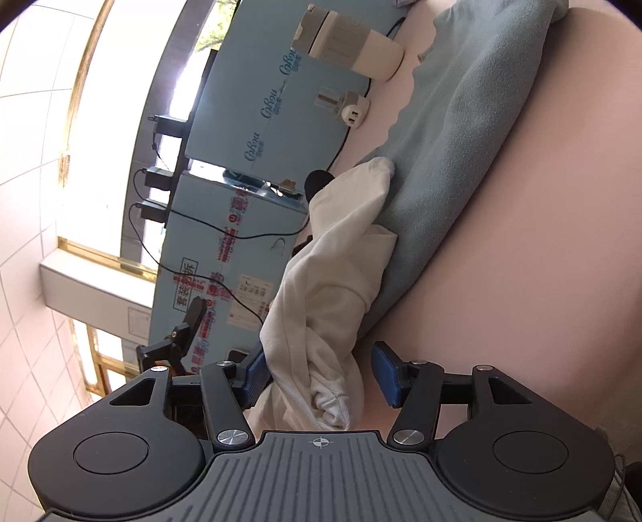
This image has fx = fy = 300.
Guess how far the white tumbler @ column 353, row 48 is from the lens. Give it in millimetres.
=> The camera sees the white tumbler @ column 353, row 48 at a depth of 313 mm.
Is the blue-grey fleece @ column 462, row 161 farther from the camera than the plug adapter @ column 351, row 111?
=> no
From this vantage point, how far off is pixel column 491, row 137 (millimetres)?
=> From the viewpoint of this photo, pixel column 491, row 137 is 121 mm away.
So how much further back is pixel column 108, row 94 than pixel column 265, row 168, then (millimetres)?
=> In this image, pixel column 108, row 94 is behind pixel column 265, row 168 by roughly 1460 mm.
Which lies at the greater depth: pixel column 196, row 221 or pixel column 452, row 214?
=> Comparing pixel column 452, row 214 and pixel column 196, row 221, the more distant object is pixel column 196, row 221.
Which is nearest the camera out of pixel column 397, row 115 and pixel column 261, row 241?
=> In the depth comparison of pixel column 397, row 115 and pixel column 261, row 241, the closer one is pixel column 397, row 115.
